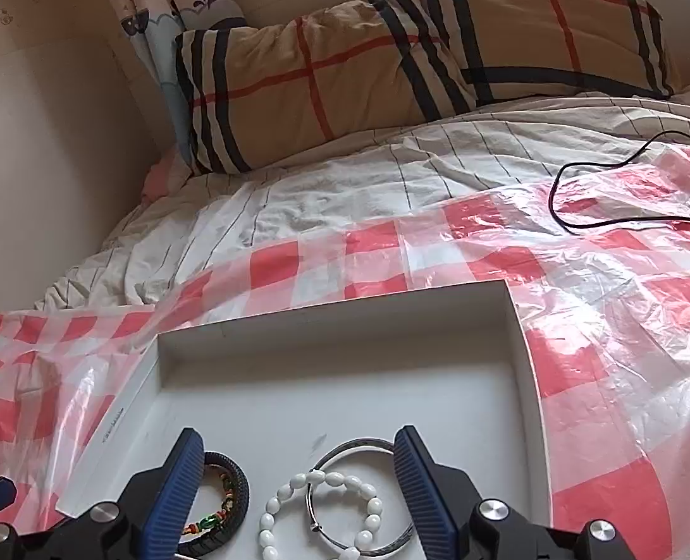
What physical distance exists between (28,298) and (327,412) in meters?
0.797

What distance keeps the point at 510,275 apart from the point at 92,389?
38.4 cm

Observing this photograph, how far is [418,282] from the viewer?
32.8cm

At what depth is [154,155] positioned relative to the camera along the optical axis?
109.7cm

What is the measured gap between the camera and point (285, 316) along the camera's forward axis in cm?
28.3

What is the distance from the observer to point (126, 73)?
987mm

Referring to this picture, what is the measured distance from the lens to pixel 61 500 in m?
0.181

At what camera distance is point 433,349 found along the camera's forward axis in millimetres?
251

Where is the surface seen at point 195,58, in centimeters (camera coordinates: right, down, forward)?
(-32.8, -54.4, 77.1)

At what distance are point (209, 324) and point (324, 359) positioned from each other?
0.102 m

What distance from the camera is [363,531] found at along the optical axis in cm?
15.3

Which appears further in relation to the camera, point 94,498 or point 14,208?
point 14,208

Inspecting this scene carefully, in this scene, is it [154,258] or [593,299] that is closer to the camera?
[593,299]

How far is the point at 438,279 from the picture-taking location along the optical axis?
1.056ft

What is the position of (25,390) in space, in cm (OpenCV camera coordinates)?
(-37.2, 11.5, 32.9)

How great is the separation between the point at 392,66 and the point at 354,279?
0.556 m

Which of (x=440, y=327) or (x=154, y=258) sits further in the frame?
(x=154, y=258)
